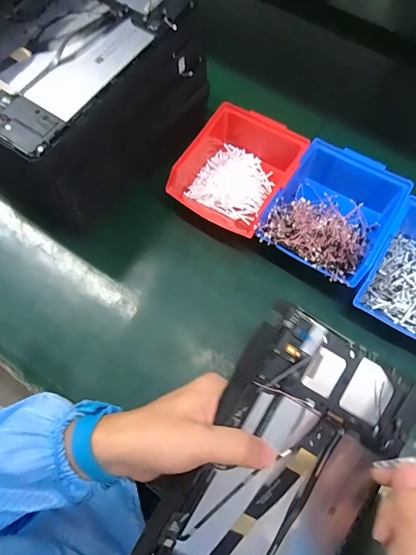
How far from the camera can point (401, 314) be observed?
38.9 centimetres

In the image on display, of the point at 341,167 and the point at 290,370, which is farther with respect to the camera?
the point at 341,167

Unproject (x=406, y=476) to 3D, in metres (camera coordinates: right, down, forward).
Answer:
(0.130, 0.130, 0.239)

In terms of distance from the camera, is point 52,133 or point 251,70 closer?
point 52,133

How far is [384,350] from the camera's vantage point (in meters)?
0.398

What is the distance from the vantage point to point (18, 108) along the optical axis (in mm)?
320

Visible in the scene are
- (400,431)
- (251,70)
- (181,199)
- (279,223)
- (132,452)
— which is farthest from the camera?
(251,70)

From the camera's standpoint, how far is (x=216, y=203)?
45.1cm

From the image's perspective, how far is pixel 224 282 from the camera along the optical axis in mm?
426

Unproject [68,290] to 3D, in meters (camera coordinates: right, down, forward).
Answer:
(-0.162, 0.015, 0.425)

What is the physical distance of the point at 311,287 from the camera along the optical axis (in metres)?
0.433

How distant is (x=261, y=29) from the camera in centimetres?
90.4

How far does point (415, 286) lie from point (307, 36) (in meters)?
0.808

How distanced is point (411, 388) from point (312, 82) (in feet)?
3.135

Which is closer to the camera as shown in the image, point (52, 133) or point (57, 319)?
point (52, 133)

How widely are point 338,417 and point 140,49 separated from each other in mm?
367

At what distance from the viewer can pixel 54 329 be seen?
40.7 centimetres

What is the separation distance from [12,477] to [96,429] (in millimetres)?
73

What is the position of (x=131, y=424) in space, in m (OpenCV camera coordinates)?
(-0.057, 0.110, 0.275)

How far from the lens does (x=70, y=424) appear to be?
289 mm

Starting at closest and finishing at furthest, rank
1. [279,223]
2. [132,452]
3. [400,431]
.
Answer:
[132,452], [400,431], [279,223]

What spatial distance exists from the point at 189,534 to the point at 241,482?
0.051 meters

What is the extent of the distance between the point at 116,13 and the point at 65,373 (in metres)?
0.371
